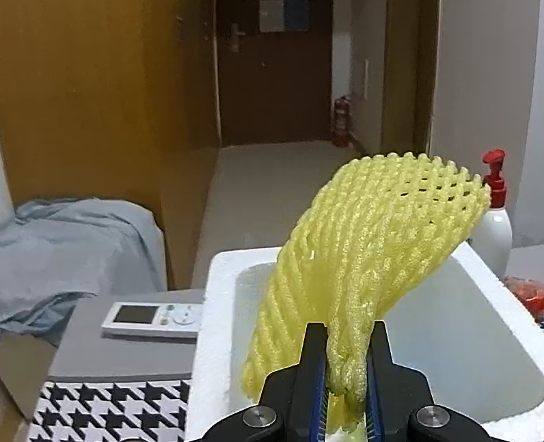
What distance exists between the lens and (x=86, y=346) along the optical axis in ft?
1.420

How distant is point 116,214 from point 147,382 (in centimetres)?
98.9

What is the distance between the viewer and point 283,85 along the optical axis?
12.136 feet

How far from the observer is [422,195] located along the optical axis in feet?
0.451

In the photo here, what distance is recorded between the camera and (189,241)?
6.342 feet

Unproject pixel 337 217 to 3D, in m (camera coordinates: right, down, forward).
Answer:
(0.020, -0.001, 0.128)

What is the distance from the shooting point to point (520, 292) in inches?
16.63

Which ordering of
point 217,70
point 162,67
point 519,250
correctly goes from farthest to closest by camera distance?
1. point 217,70
2. point 162,67
3. point 519,250

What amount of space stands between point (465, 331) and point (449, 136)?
183.5 centimetres

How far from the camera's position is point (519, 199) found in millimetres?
1341

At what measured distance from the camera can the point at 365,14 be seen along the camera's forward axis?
297.2 cm

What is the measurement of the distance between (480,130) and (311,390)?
175.7 cm

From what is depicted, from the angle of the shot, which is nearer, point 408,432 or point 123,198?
point 408,432

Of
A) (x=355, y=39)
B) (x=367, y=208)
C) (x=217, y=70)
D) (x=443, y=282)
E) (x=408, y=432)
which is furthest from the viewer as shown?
(x=217, y=70)

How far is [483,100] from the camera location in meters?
1.514

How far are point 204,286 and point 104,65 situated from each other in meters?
1.051

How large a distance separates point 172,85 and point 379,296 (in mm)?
1732

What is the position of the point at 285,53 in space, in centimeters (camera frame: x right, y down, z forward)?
(8.2, -149.8, 357.3)

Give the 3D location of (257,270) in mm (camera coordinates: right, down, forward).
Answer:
(-9, 31, 263)

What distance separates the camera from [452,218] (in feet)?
0.446

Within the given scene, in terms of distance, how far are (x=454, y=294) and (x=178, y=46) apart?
1825mm

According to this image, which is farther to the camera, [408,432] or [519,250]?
[519,250]
